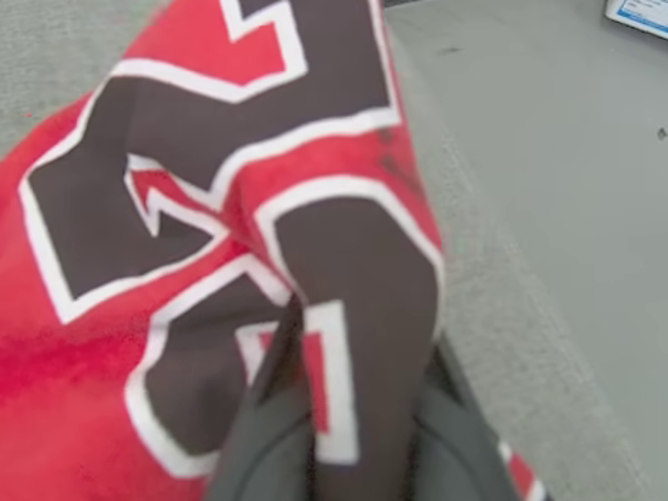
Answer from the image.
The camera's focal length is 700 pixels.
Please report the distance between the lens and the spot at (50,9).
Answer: Approx. 0.252 m
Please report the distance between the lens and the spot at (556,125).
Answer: Approx. 0.721 m
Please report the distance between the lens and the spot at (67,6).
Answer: Approx. 0.255 m
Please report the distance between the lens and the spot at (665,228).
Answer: Approx. 0.674 m
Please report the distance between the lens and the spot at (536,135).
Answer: Approx. 0.714 m
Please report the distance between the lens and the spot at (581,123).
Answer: Approx. 0.726 m
